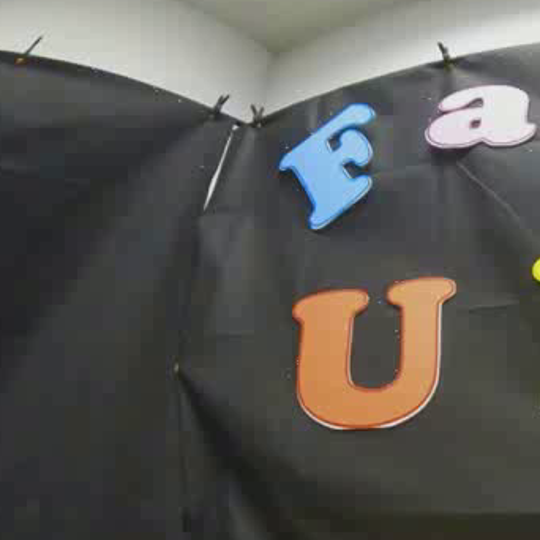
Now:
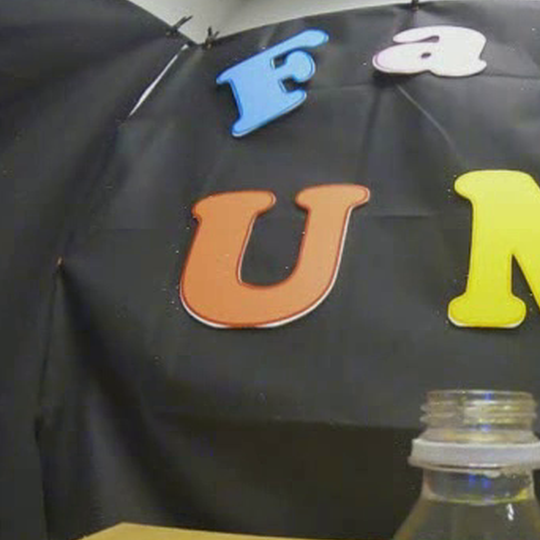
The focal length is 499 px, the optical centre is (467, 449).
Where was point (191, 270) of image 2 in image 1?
[304, 375]
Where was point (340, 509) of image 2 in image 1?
out of view
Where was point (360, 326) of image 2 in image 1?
[468, 420]
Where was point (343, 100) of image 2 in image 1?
[408, 182]
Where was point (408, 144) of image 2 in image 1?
[479, 225]
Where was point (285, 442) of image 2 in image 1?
[415, 528]
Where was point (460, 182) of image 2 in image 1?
[537, 267]
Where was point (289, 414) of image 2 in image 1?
[416, 503]
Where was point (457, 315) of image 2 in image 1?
out of view
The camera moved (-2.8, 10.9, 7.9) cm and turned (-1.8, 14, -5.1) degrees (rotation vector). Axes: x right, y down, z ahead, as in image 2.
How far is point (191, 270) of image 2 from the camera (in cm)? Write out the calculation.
Same point in image 1: (304, 375)
Lens distortion: too large to triangulate
Depth by eye ≈ 63.3 cm
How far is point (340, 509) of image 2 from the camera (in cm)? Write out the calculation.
Same point in image 1: out of view, so can't triangulate
Depth by eye ≈ 65.5 cm
